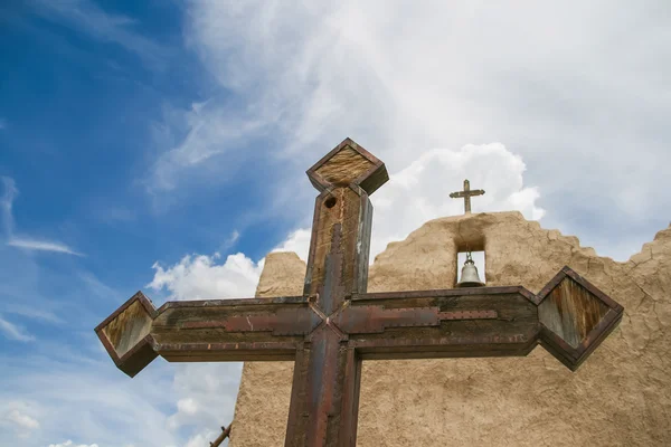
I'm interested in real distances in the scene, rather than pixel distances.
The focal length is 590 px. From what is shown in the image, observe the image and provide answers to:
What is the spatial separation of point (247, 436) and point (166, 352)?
11.4 ft

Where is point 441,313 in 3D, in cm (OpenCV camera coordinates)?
(48, 41, 268)

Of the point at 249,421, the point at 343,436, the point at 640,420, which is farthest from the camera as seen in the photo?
the point at 249,421

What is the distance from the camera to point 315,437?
2469 millimetres

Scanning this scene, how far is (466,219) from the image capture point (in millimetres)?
6941

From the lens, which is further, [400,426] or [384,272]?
[384,272]

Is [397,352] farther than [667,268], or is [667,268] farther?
[667,268]

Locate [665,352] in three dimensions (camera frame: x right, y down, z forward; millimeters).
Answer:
(3065, 1198, 5441)

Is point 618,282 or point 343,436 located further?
point 618,282

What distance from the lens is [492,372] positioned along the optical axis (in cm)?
580

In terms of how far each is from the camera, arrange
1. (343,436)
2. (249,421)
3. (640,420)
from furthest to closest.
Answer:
(249,421), (640,420), (343,436)

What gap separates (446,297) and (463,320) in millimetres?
136

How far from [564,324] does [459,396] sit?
3457 mm

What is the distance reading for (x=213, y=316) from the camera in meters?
3.04

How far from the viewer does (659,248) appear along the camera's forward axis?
6027 millimetres

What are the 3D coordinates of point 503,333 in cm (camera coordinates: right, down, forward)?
(74, 48, 258)

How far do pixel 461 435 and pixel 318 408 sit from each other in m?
3.44

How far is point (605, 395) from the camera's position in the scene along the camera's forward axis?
212 inches

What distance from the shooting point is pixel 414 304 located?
2.75m

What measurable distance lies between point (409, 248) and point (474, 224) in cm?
81

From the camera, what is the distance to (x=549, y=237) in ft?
21.3

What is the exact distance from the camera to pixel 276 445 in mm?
5969

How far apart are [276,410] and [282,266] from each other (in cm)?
181
